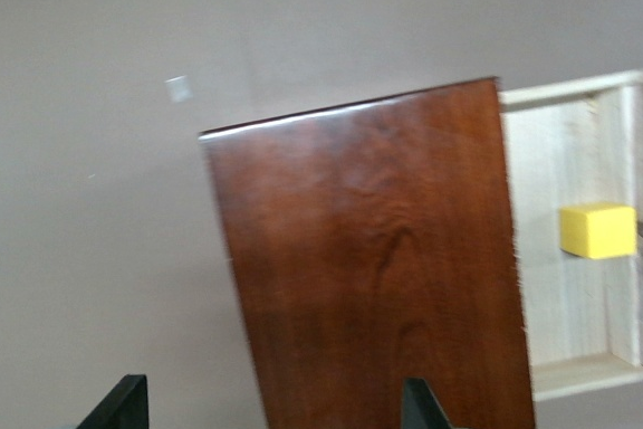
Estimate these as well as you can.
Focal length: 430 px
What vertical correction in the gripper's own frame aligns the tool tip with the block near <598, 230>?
Up: 3.2 centimeters.
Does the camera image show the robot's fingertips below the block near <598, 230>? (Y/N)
Y.
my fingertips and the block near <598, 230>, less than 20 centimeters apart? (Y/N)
N.
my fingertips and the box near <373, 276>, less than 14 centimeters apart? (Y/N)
N.
